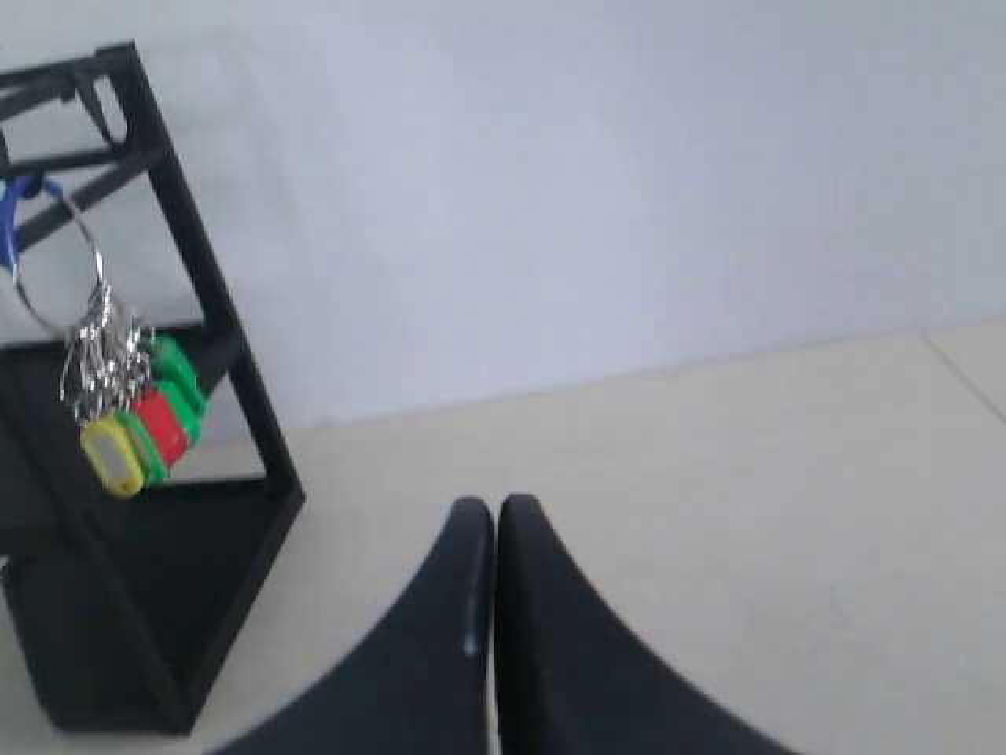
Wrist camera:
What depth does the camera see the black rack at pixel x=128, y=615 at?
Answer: 47.2 cm.
